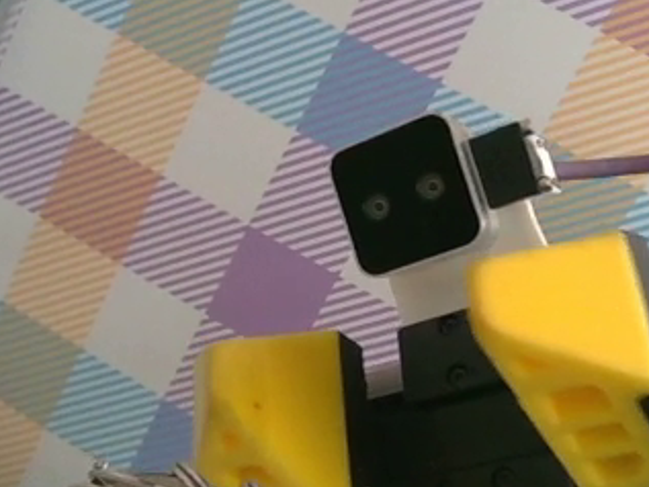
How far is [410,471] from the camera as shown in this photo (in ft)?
0.702

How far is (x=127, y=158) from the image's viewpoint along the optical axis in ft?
2.309

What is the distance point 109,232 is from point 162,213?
2.10 inches

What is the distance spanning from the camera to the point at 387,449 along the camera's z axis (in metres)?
0.220

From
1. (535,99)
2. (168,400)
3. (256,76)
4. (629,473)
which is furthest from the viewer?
(168,400)

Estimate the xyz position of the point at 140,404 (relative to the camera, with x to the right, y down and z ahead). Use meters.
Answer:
(-0.165, 0.145, 0.724)

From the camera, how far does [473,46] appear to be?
2.051 feet

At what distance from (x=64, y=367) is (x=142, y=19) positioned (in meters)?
0.316

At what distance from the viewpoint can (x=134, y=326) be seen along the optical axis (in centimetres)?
71.8

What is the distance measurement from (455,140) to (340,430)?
3.57 inches

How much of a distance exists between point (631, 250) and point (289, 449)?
0.277 ft

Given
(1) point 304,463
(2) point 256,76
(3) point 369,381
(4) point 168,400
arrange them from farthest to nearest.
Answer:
1. (4) point 168,400
2. (2) point 256,76
3. (3) point 369,381
4. (1) point 304,463

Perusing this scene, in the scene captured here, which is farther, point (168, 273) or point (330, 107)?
point (168, 273)

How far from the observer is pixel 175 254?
70.2cm

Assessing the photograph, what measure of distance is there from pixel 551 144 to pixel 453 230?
41.5cm

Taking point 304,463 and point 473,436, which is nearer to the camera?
point 304,463

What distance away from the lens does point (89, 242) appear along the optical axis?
2.364 ft

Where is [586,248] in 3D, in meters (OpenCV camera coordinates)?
(0.049, 0.001, 0.147)

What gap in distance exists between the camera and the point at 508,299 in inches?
5.43

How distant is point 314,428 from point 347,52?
1.639 feet

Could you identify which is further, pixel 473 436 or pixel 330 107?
pixel 330 107

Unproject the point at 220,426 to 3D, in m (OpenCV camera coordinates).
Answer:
(-0.021, 0.038, 0.165)

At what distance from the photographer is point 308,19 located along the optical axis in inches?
25.78
